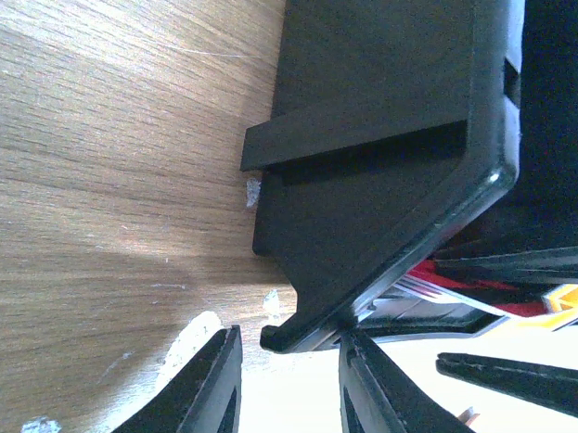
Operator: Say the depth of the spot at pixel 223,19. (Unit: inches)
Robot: About 4.6 in from the camera.
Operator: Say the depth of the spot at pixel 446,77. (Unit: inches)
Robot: About 2.6 in from the camera.
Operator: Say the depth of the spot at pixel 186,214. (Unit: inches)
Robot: About 4.2 in from the camera.
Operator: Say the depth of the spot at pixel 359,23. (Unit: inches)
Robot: About 3.8 in from the camera.
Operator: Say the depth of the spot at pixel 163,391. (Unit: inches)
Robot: About 2.4 in from the camera.
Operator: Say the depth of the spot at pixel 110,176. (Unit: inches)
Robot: About 3.6 in from the camera.
